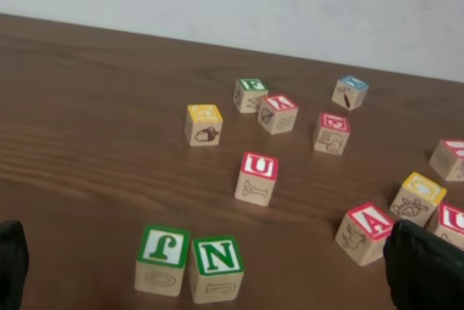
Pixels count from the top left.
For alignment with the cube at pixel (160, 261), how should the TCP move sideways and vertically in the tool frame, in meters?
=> Left by 0.025 m / down by 0.123 m.
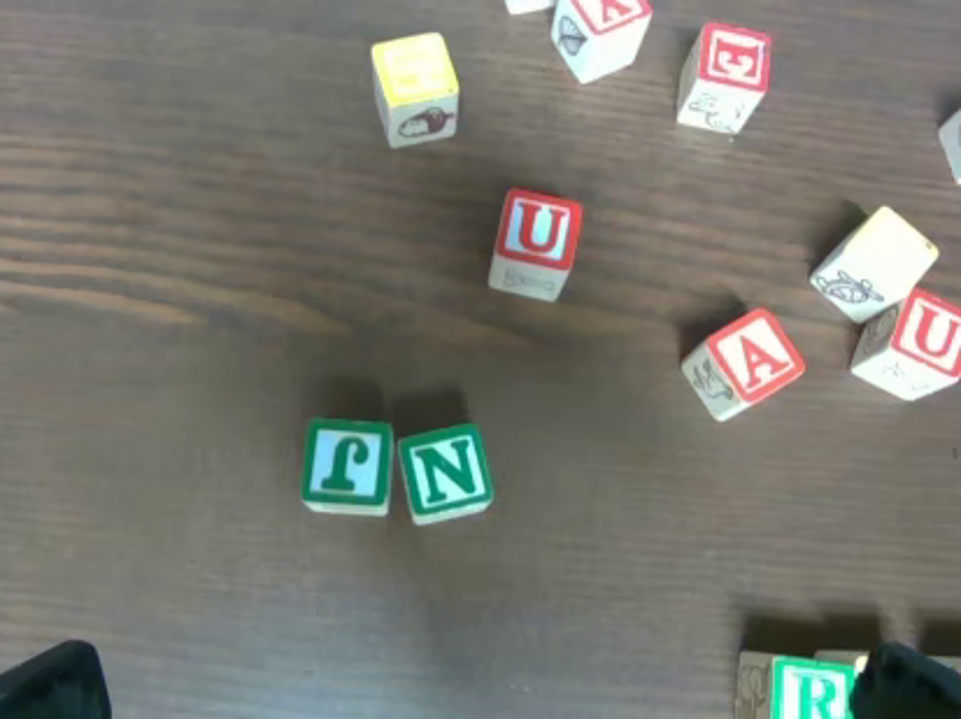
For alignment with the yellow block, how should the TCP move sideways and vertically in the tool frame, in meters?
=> Left by 0.024 m / up by 0.068 m.
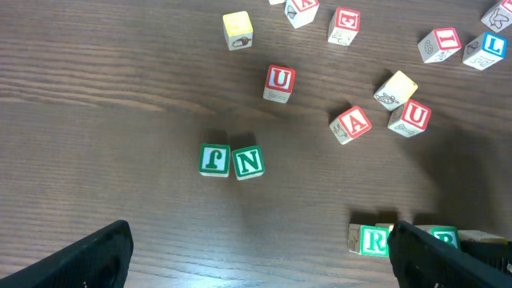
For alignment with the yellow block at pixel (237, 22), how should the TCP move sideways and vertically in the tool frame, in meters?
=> Left by 0.024 m / up by 0.066 m.
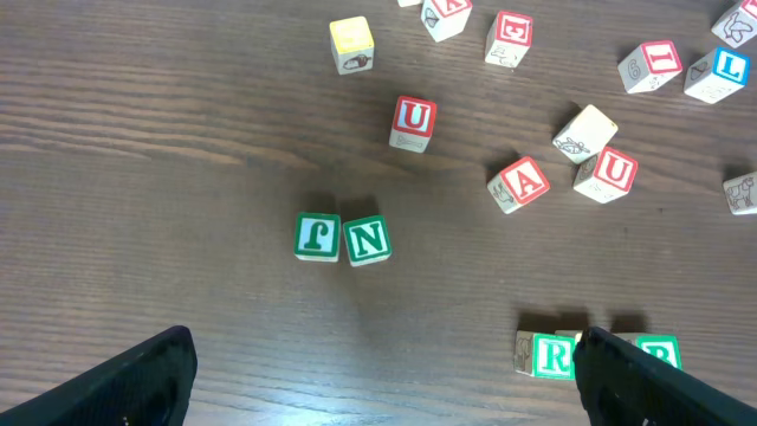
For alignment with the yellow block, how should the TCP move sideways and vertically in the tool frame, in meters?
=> Left by 0.024 m / up by 0.068 m.
